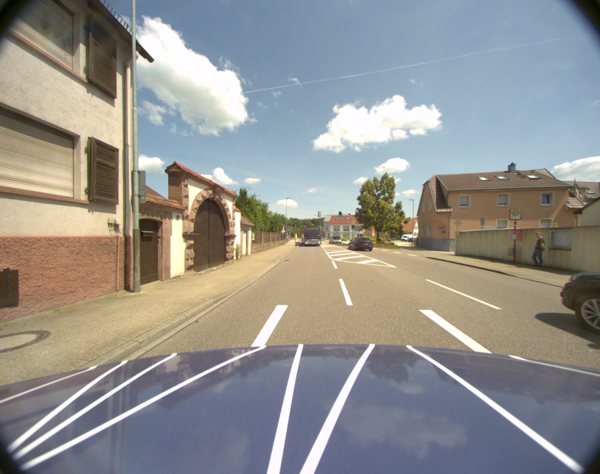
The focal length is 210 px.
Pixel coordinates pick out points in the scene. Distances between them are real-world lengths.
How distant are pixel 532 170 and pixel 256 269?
35297mm

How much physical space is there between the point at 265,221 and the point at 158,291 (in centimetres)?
1587

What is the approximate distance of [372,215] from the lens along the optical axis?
30904mm

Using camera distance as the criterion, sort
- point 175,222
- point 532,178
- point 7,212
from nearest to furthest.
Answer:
1. point 7,212
2. point 175,222
3. point 532,178

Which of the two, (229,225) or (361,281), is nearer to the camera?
(361,281)

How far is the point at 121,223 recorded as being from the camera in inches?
215

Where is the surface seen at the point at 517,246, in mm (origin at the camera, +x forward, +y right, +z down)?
(11904, 12223, 414)

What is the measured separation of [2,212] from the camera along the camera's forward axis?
3.43m

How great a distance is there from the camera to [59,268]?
4134mm

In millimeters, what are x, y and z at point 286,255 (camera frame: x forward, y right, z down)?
(17194, -1167, 1305)

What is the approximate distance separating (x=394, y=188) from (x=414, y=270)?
980 inches

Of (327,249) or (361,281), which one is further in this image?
(327,249)

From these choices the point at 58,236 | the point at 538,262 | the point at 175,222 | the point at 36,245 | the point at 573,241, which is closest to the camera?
the point at 36,245

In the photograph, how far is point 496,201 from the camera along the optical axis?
23.0 m

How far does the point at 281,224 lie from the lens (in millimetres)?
32391

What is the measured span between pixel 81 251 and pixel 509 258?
739 inches

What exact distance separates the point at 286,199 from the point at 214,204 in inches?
1077

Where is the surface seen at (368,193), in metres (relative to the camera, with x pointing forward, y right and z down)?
(32.08, 10.19, -6.92)

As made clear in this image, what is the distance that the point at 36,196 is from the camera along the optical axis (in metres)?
3.95

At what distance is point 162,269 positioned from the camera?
6.99 metres

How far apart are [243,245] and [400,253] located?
1461 cm

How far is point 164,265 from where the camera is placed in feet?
23.2
